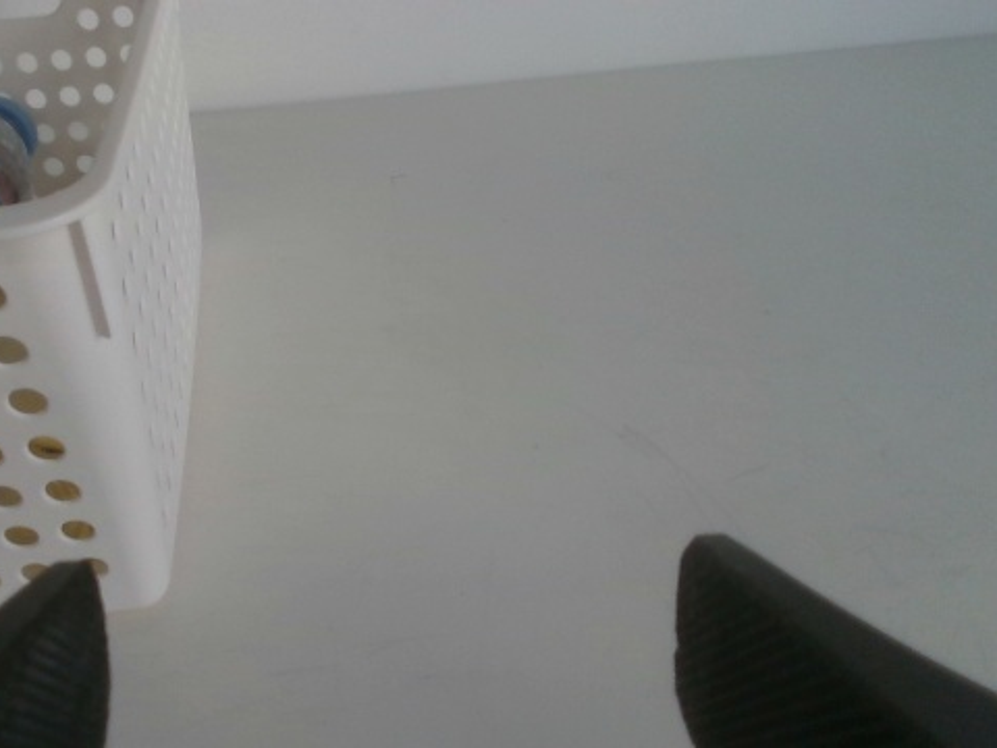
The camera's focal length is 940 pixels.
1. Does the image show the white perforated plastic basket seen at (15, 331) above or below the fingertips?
Above
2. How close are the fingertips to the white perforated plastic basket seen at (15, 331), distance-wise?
Around 126 mm
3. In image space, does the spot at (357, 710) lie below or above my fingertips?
Below
